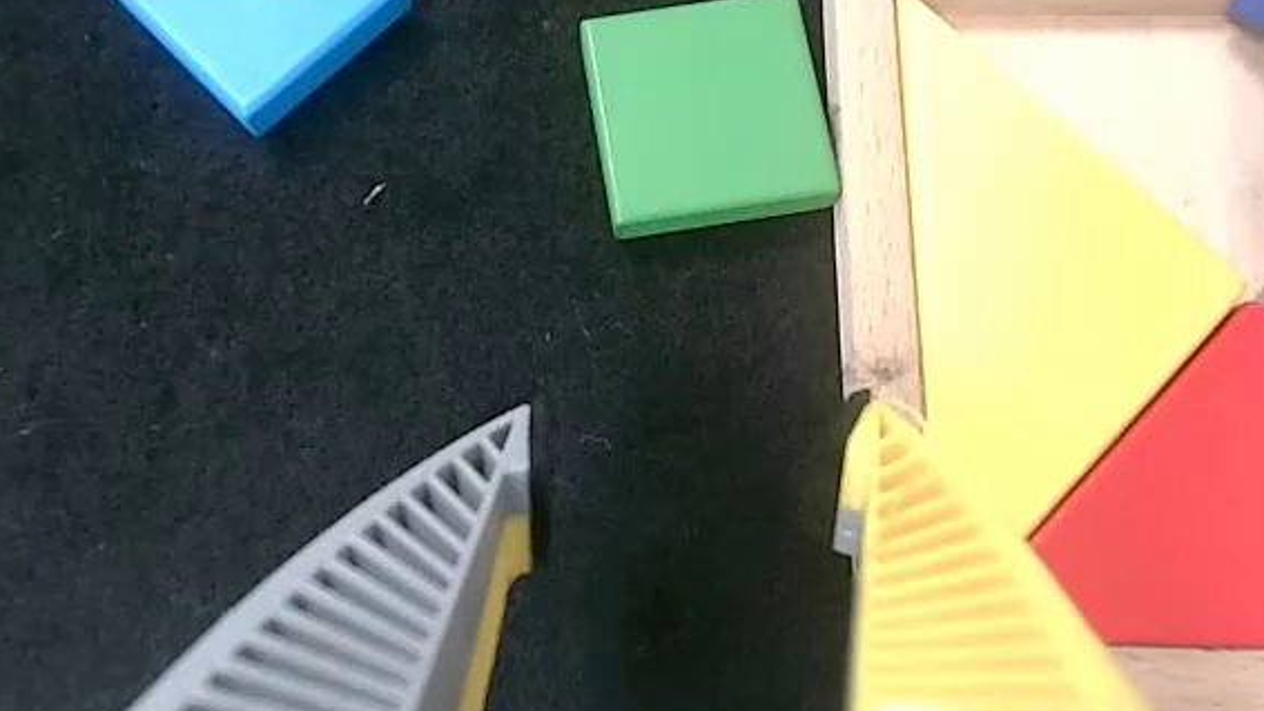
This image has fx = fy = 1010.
(1) For an observer opposite the camera and looking at it, does the red triangle at [1222, 475] appear to the left of the green square at [710, 112]?
Solution: yes
(2) After turning the image 90 degrees counterclockwise, is the red triangle at [1222, 475] above or below the green square at [710, 112]?
Solution: above
(3) Which side of the light-blue triangle at [266, 32], right or left in the image, would need padding to protect it from a sideways knock against the yellow triangle at [1044, 273]?
Solution: right
(4) Moving sideways, through which edge could the light-blue triangle at [266, 32] leave the frame after the shorter trip: left or right?
Solution: left
